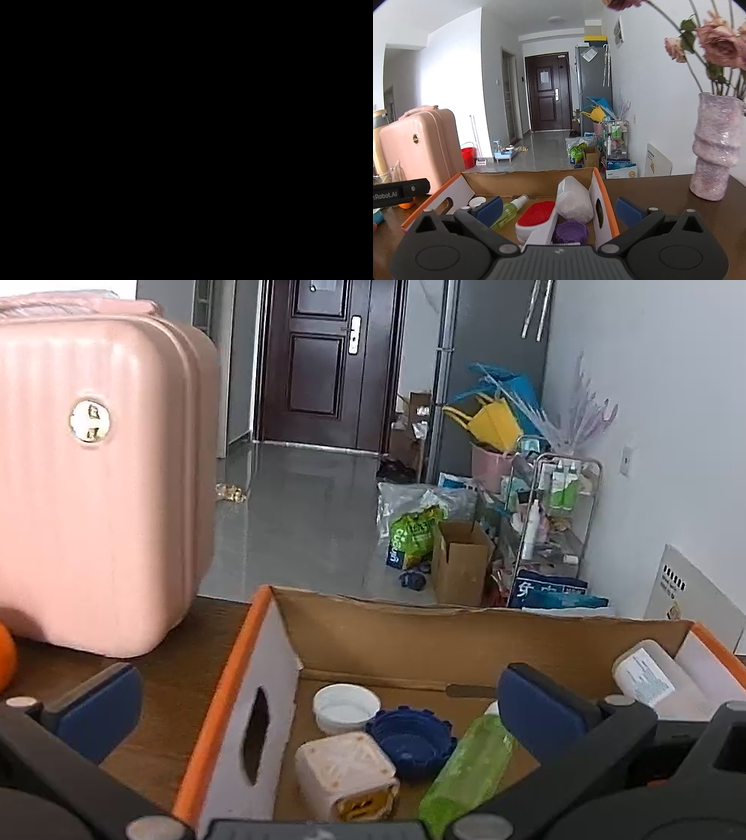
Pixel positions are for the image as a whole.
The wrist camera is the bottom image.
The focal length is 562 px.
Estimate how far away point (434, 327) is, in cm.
427.0
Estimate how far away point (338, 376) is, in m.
4.516
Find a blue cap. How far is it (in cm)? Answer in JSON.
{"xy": [410, 735], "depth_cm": 31.4}
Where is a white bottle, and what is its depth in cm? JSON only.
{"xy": [650, 678], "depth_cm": 30.7}
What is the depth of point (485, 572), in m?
2.110
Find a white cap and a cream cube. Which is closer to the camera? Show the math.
White cap: pixel (343, 705), depth ≈ 33.9 cm
Cream cube: pixel (347, 780), depth ≈ 25.6 cm
Comparison: 25.6 < 33.9
Answer: cream cube
